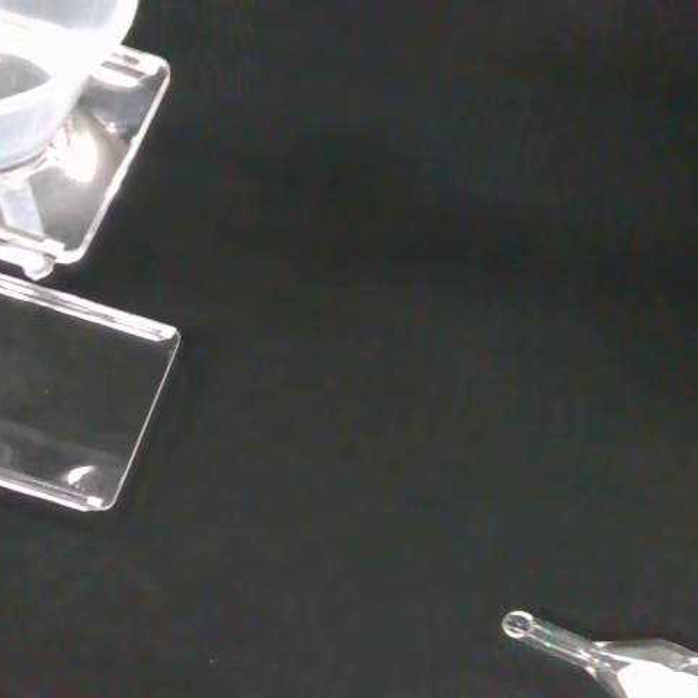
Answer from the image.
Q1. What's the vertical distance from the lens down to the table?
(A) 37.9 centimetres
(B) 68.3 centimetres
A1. (A)

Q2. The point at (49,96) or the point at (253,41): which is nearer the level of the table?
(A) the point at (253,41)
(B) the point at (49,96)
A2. (A)

